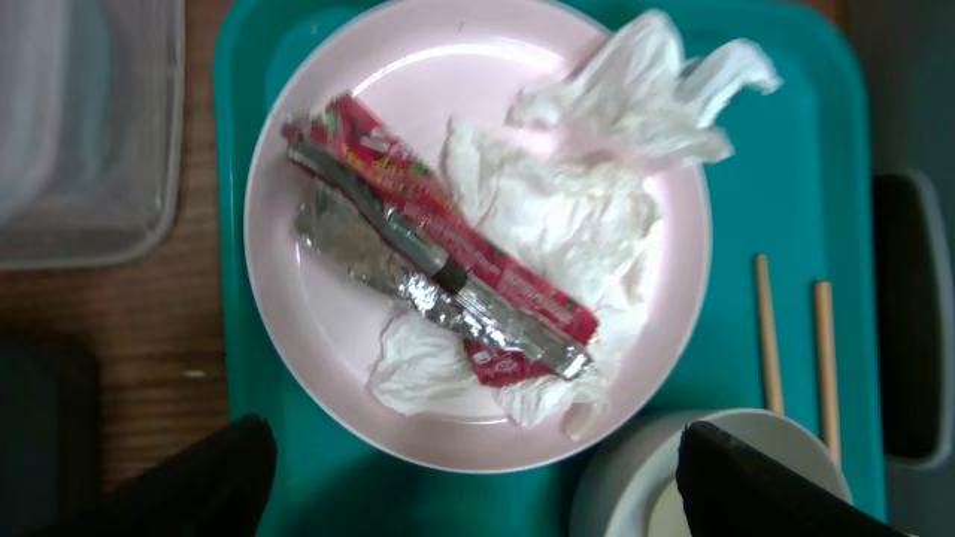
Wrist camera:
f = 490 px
Operator: Based on the image, should the gripper go right or left to steer clear of the napkin at <597, 194>?
Robot: left
Operator: If the robot picked up the plate at <388, 105>, would it need to carry it left or right to reach the napkin at <597, 194>?
Robot: right
Operator: down or up in the image to keep the gripper away from the plate at <388, 105>?
Robot: down
Operator: If you use the foil wrapper at <433, 276> as a reference, is the napkin at <597, 194> on the left or the right in the photo?
Robot: right
Operator: Will the fingertips go beyond the plate at <388, 105> if the gripper is pushed forward 200 millimeters?
Robot: Yep
Operator: The napkin at <597, 194> doesn't move. Which direction in the frame, up or down, does the foil wrapper at <433, 276> have to travel to reach it?
Robot: up
